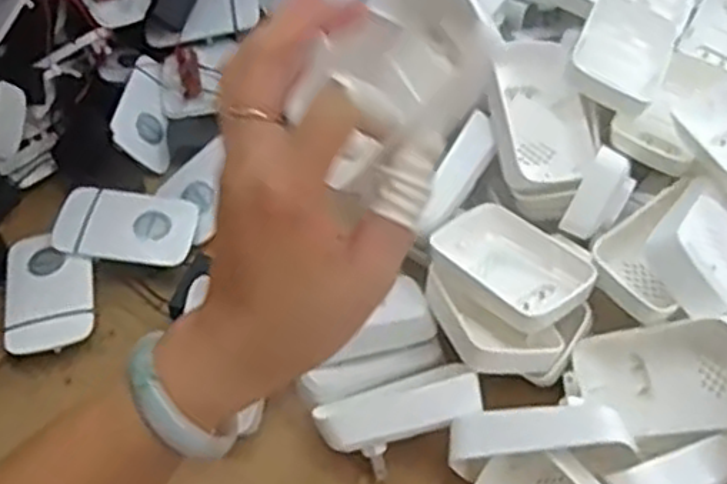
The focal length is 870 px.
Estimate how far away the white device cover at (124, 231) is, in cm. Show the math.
Edge pixels: (55, 219), (194, 237)
Real size ≈ 9.9 cm
Apparent size = √((194 - 55)² + (237 - 219)²) = 140 px
Distance = focal length × real size / apparent size = 870 × 9.9 / 140 = 61.5 cm
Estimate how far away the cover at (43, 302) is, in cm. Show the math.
Edge pixels: (48, 234), (48, 352)
Real size ≈ 8.1 cm
Apparent size = 352 - 234 = 118 px
Distance = focal length × real size / apparent size = 870 × 8.1 / 118 = 59.7 cm
